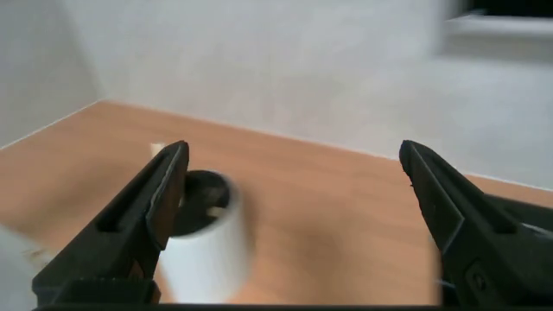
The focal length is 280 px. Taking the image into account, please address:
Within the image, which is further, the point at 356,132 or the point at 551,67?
the point at 356,132

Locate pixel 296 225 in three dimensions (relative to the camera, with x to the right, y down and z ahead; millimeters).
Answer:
(48, 154, 621)

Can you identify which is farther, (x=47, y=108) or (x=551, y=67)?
(x=47, y=108)

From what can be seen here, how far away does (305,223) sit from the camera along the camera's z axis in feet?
2.051

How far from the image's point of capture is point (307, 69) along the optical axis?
708mm

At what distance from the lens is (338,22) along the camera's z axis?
24.56 inches

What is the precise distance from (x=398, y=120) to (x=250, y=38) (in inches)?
16.81

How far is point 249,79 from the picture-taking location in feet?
2.591

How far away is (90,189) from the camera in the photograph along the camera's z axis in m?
0.755

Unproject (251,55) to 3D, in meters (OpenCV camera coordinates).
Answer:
(-0.062, -0.264, 0.748)

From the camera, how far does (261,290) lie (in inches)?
19.68

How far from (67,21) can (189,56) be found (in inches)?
19.22

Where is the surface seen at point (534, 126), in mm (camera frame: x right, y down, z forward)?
(546, -60, 588)

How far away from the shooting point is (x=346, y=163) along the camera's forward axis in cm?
76.7

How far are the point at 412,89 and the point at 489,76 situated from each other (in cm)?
14.3

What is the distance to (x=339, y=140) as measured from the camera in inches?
30.87

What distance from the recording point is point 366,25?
0.606 meters

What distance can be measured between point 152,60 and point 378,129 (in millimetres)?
710

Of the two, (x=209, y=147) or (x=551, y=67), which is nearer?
(x=551, y=67)

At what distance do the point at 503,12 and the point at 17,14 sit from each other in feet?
4.140

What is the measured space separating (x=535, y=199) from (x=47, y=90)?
147.5cm
